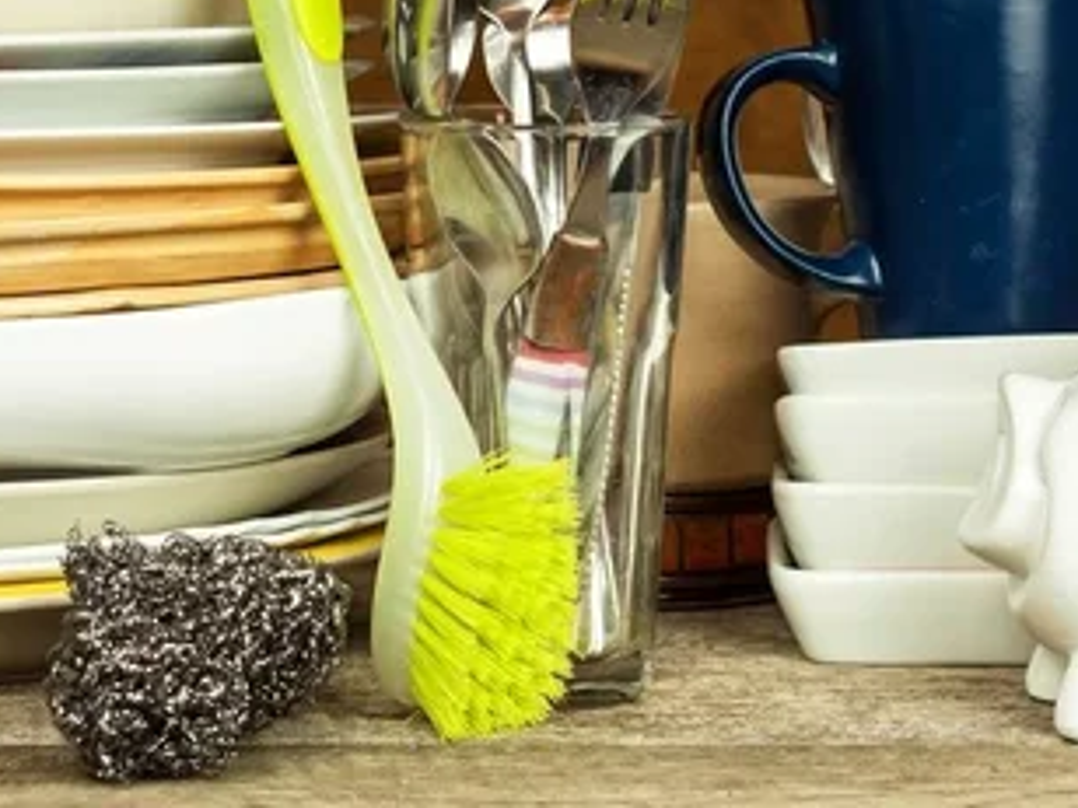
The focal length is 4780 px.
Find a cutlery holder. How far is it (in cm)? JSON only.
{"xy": [565, 334], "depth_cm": 119.6}
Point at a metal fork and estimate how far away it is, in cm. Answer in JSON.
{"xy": [614, 92], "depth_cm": 120.5}
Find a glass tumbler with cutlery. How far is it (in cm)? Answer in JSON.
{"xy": [558, 183], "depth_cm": 119.7}
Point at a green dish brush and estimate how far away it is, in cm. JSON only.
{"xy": [446, 498], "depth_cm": 118.1}
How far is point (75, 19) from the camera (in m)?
1.239
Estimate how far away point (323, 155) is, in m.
1.218
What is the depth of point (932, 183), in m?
1.245
